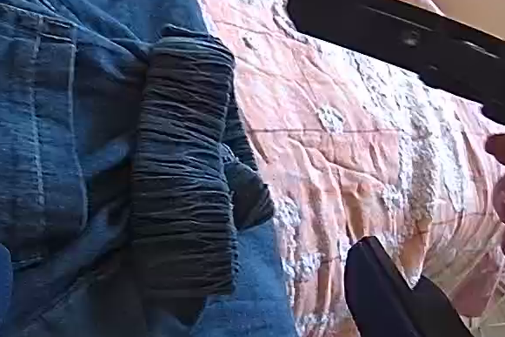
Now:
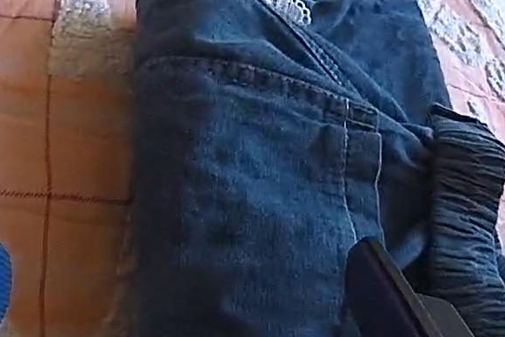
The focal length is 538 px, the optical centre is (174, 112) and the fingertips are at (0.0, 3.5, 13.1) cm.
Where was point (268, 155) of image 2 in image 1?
out of view
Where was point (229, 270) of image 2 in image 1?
out of view
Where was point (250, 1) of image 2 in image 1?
out of view
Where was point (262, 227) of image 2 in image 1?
out of view
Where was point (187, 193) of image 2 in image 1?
out of view
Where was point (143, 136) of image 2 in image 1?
out of view
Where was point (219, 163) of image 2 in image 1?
out of view
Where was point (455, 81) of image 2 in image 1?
[229, 18]
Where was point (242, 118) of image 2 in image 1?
out of view
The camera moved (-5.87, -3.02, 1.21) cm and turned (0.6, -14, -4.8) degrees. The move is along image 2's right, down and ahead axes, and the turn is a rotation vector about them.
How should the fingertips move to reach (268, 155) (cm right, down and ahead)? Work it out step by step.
In image 1: out of view, so can't triangulate
Depth by eye ≈ 16.4 cm
Right of the camera = (x − centre x) × depth ÷ focal length = (268 − 174) × 16.4 ÷ 538 = 2.9 cm
Down from the camera = (y − centre y) × depth ÷ focal length = (155 − 112) × 16.4 ÷ 538 = 1.3 cm
Offset = (right, down, depth) − fingertips = (2.9, 1.3, 16.4) − (0.0, 3.5, 13.1) = (2.9, -2.2, 3.3) cm
Between the fingers? no
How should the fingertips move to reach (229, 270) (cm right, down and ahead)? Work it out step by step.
In image 1: out of view, so can't triangulate
Depth by eye ≈ 14.2 cm
Right of the camera = (x − centre x) × depth ÷ focal length = (229 − 174) × 14.2 ÷ 538 = 1.5 cm
Down from the camera = (y − centre y) × depth ÷ focal length = (270 − 112) × 14.2 ÷ 538 = 4.2 cm
Offset = (right, down, depth) − fingertips = (1.5, 4.2, 14.2) − (0.0, 3.5, 13.1) = (1.5, 0.7, 1.1) cm
Between the fingers? maybe
